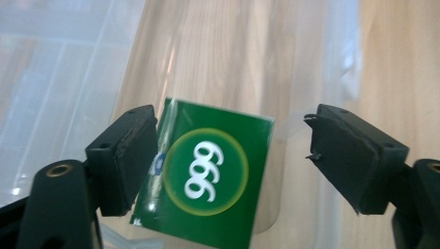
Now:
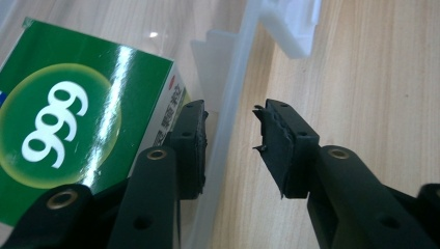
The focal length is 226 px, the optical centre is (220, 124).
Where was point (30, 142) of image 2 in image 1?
[189, 186]
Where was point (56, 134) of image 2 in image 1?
[205, 179]
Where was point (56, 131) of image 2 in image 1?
[205, 177]
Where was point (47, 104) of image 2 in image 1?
[194, 158]
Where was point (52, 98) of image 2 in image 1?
[197, 154]
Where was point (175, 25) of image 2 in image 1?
[234, 70]
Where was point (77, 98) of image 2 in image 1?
[215, 152]
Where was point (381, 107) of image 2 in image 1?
[409, 124]
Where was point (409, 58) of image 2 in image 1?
[427, 81]
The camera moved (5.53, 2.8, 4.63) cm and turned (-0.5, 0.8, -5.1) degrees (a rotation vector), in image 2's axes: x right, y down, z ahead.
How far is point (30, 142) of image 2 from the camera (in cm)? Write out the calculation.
Match in image 1: (189, 186)
Lens distortion: small
With the camera's turn undone = (189, 186) rotated by (0.5, -0.8, 5.1) degrees = (181, 181)
Disparity in x = 181 − 30 = 151 px
Pixels from centre = 181 − 220 = -39 px
Depth = (focal length × move right − pixels from centre × move ahead) / disparity = (226 × 5.53 − (-39) × 4.63) / 151 = (1249.78 − (-180.57)) / 151 = 1430.35 / 151 = 9.5 cm
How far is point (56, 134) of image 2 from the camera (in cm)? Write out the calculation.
Match in image 1: (205, 179)
Lens distortion: small
With the camera's turn undone = (205, 179) rotated by (0.5, -0.8, 5.1) degrees = (197, 175)
Disparity in x = 197 − 56 = 141 px
Pixels from centre = 197 − 220 = -23 px
Depth = (focal length × move right − pixels from centre × move ahead) / disparity = (226 × 5.53 − (-23) × 4.63) / 141 = (1249.78 − (-106.49)) / 141 = 1356.27 / 141 = 9.6 cm
